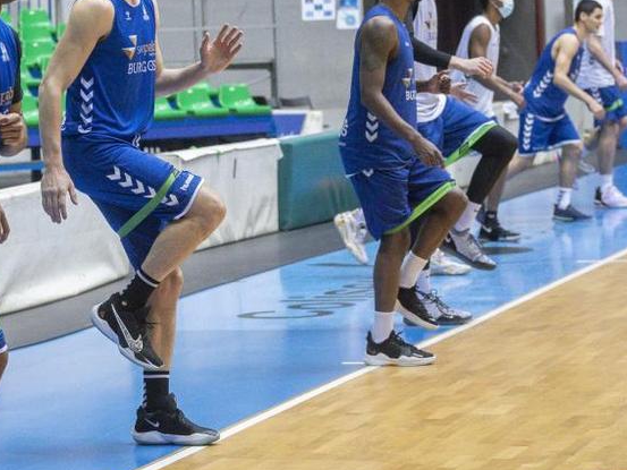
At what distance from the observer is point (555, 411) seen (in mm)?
6556

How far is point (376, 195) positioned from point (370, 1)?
59.6 feet

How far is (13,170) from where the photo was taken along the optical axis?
17297mm

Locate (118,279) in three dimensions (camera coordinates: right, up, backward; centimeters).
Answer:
(-131, -30, -1101)

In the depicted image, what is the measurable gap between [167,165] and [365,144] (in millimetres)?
1780

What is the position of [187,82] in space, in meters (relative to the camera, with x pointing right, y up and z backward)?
(-0.50, 0.60, -6.42)

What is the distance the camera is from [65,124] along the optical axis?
247 inches

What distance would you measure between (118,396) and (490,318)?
100 inches

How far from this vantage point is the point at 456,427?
6.36 m

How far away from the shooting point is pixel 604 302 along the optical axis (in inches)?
368

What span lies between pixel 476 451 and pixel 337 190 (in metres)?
8.55

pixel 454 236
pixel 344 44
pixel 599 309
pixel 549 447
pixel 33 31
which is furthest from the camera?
pixel 344 44

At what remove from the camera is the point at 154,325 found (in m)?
6.30

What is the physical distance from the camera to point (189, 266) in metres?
11.5

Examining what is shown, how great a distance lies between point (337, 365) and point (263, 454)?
1867 millimetres

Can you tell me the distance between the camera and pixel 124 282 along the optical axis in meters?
11.0

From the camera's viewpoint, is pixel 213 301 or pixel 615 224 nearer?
pixel 213 301

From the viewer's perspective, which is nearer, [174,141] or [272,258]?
[272,258]

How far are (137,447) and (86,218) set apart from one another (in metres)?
4.50

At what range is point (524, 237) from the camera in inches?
496

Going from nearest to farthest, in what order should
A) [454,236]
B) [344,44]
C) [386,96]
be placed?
[386,96], [454,236], [344,44]

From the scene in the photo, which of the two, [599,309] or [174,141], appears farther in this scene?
[174,141]

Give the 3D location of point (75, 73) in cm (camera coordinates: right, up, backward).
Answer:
(-87, 59, -598)
